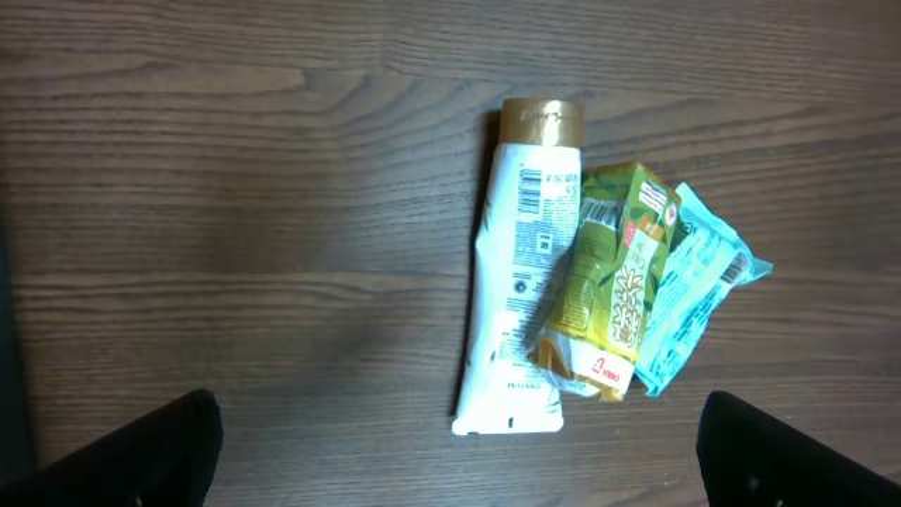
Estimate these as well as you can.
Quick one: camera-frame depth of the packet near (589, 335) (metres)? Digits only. 0.242
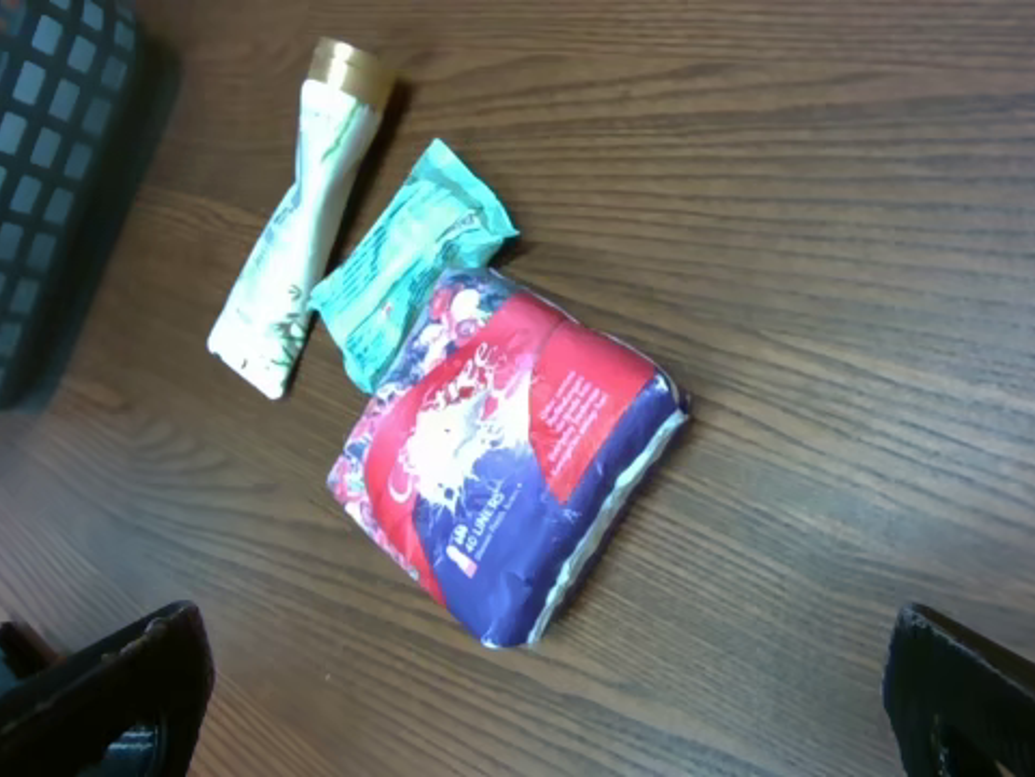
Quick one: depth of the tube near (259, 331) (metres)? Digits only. 0.427
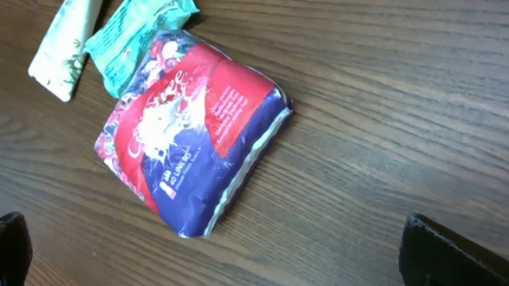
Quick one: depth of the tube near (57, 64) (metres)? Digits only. 0.427
